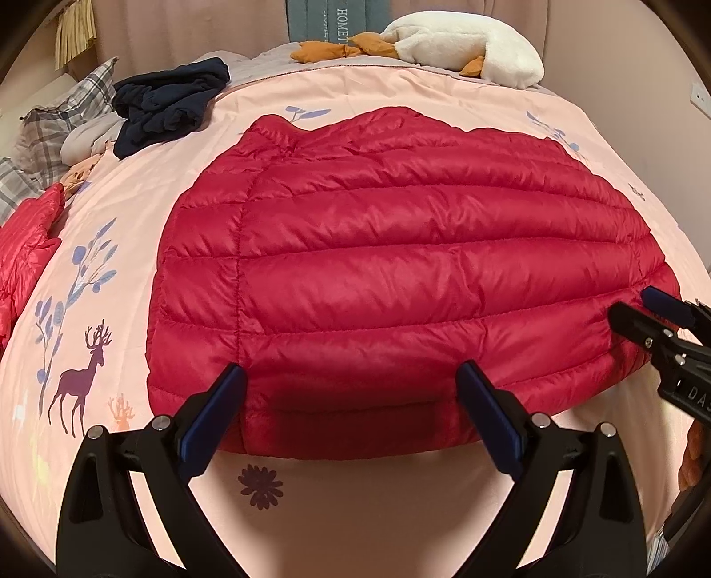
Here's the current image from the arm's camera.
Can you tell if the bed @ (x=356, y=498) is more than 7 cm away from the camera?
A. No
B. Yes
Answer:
B.
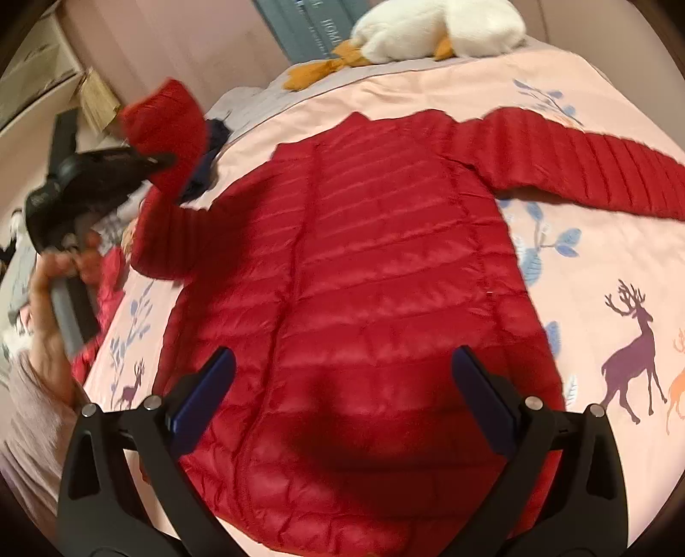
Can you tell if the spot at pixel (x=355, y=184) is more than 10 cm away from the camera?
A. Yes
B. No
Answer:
A.
